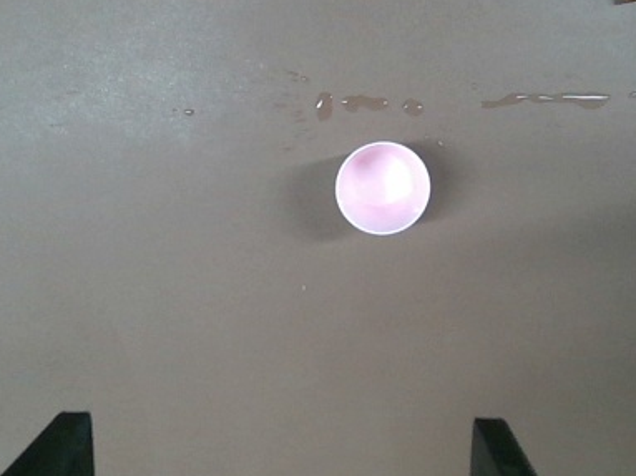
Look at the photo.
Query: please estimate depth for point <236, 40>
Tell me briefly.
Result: 23.1 inches or so.
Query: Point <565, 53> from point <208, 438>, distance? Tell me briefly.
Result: Best guess: 20.2 inches.
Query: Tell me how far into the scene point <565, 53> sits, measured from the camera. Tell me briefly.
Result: It's 22.8 inches away.
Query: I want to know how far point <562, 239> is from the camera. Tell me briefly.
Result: I'd say 24.2 inches.
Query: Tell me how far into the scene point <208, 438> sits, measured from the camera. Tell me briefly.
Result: Estimated at 26.3 inches.
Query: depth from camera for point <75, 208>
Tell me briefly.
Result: About 24.6 inches from the camera.
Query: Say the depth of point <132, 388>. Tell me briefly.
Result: Depth: 26.0 inches.
